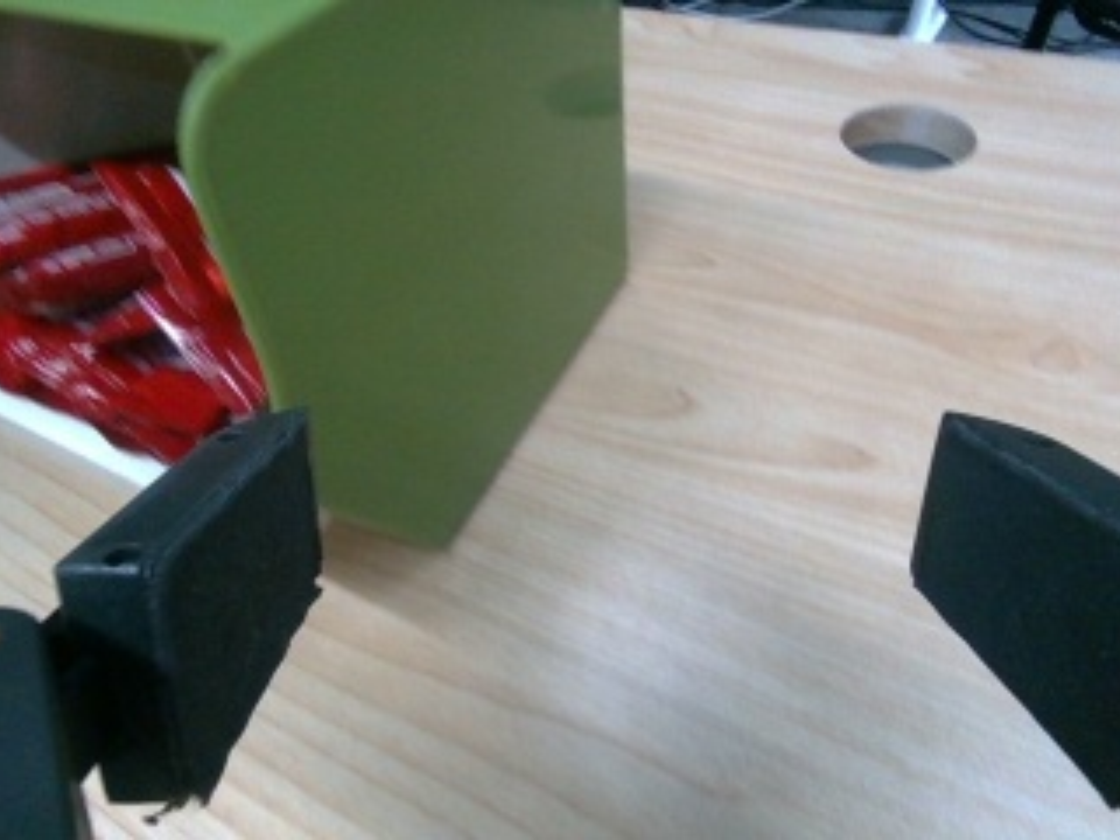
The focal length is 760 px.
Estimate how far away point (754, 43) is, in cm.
36.8
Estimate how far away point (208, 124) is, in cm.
9.6
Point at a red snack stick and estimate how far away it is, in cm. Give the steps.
Location: (92, 271)
Edge pixels: (54, 252), (73, 308)
Span in pixels = √((73 − 54)² + (308 − 252)²) = 59 px
Real span ≈ 1.3 cm
Depth = focal length × real span / span in pixels = 760 × 1.3 / 59 = 16.7 cm
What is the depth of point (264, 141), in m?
0.105
